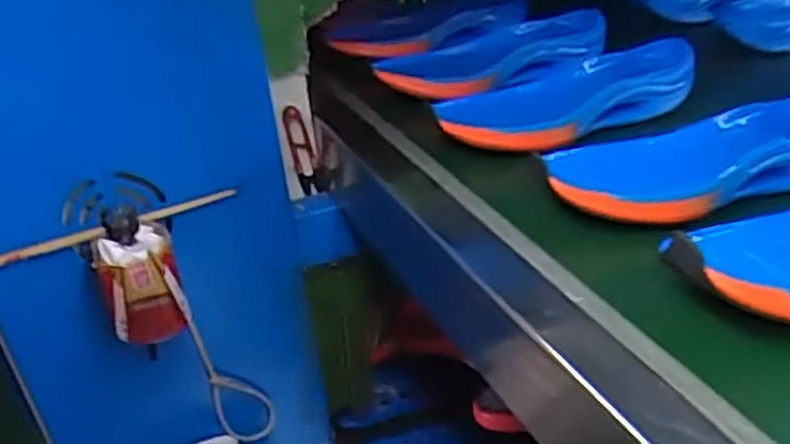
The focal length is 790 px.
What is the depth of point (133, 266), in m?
0.651
